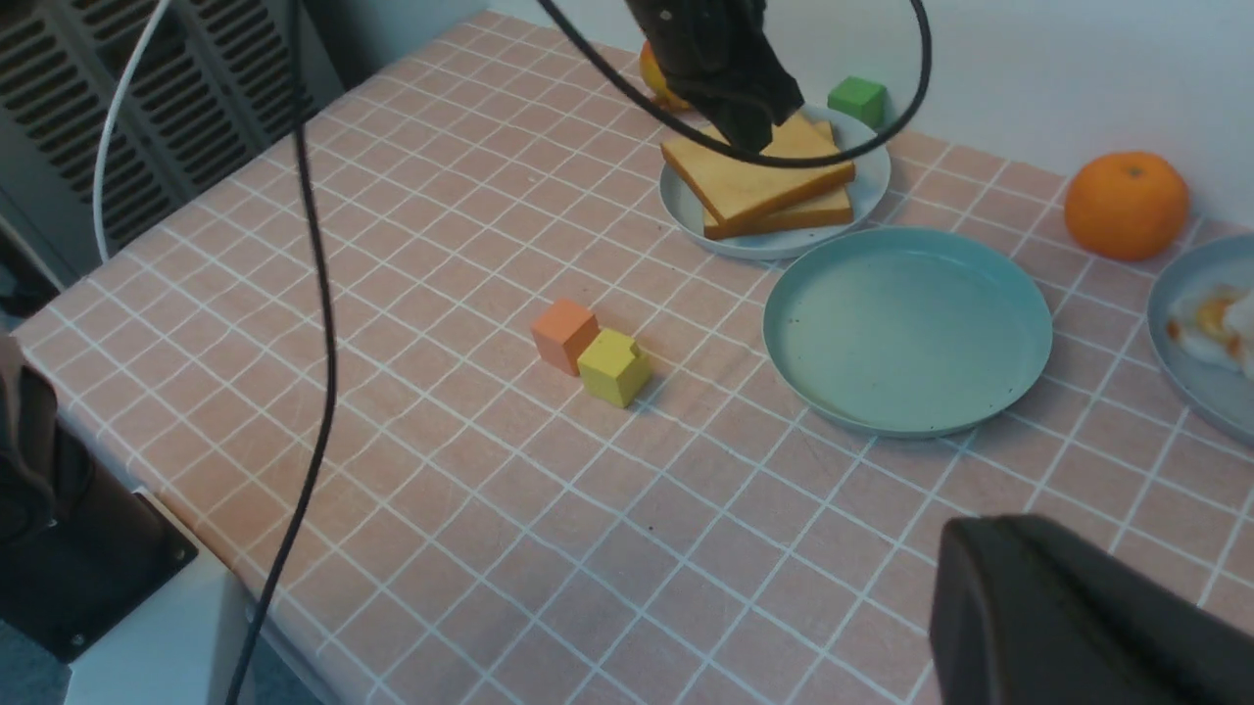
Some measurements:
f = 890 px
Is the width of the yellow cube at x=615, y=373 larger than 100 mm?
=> Nope
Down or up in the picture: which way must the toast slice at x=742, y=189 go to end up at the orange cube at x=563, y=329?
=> Down
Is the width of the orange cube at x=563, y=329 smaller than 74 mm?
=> Yep
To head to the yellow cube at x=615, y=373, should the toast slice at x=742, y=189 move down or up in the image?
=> Down
